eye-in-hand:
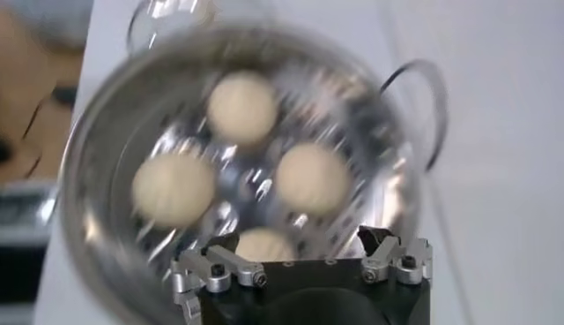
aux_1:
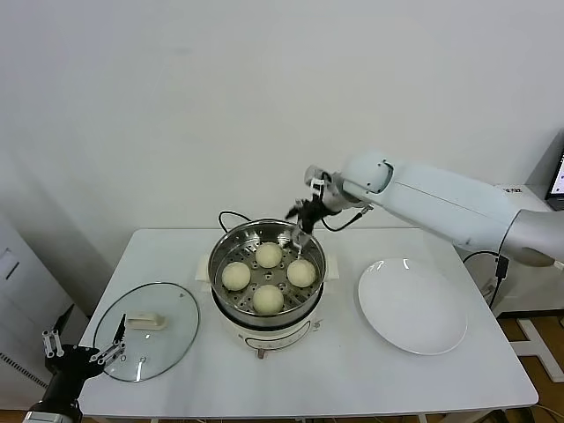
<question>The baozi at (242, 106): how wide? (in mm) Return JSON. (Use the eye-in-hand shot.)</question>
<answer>{"answer_mm": 75}</answer>
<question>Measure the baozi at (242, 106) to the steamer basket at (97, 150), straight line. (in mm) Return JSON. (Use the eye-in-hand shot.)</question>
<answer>{"answer_mm": 141}</answer>
